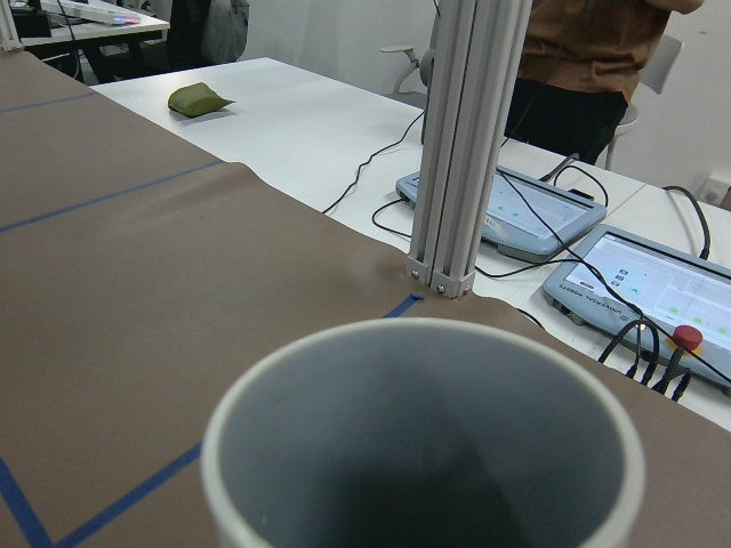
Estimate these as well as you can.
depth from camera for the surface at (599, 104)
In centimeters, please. 131.8 cm
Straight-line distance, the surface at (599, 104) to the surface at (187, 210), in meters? 1.098 m
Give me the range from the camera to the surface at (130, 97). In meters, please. 1.287 m
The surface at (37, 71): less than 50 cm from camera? No
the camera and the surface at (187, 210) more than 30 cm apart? Yes
